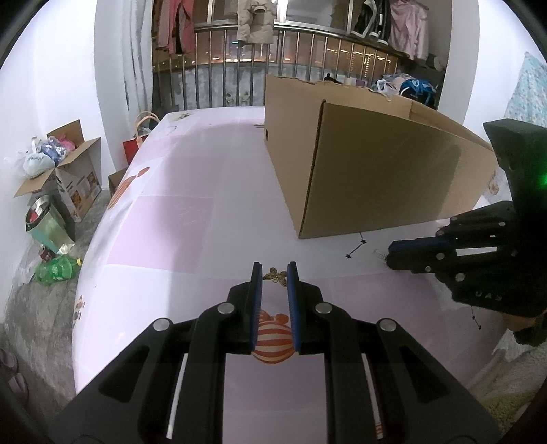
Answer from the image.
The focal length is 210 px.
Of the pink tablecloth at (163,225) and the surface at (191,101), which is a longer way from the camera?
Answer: The surface at (191,101) lies farther out.
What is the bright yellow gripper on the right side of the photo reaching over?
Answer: The gripper there is black, not yellow; it's over the table
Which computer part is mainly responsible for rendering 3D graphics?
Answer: The graphics card (GPU)
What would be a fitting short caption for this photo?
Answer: Black grippers at work over a covered table
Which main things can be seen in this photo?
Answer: Cardboard boxes, black grippers, a table, a railing, hanging clothes
